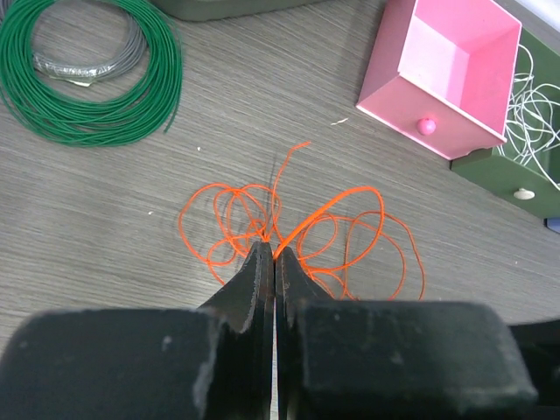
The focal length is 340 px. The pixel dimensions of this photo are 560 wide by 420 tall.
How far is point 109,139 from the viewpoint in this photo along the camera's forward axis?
0.927ft

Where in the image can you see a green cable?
(153, 105)

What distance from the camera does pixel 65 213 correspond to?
268mm

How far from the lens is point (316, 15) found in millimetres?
386

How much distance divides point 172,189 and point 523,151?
0.480 meters

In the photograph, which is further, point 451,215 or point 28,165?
point 451,215

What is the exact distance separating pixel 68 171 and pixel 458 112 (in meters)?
0.362

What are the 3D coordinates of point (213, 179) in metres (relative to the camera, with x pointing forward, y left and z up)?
(0.316, 0.062, 0.029)

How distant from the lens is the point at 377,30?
41.8cm

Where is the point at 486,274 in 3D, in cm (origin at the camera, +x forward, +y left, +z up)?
(42.9, -25.8, -7.9)

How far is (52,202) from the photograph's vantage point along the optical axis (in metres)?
0.265

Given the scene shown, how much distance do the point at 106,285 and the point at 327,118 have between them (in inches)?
10.54

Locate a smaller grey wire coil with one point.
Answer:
[83, 63]

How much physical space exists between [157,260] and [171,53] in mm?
184

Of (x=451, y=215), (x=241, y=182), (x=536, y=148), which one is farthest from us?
(x=536, y=148)

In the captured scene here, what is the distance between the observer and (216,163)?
12.56 inches

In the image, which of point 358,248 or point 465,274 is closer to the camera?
point 358,248

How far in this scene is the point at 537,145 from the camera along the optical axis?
0.499 meters

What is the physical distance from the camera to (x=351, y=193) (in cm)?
37.0
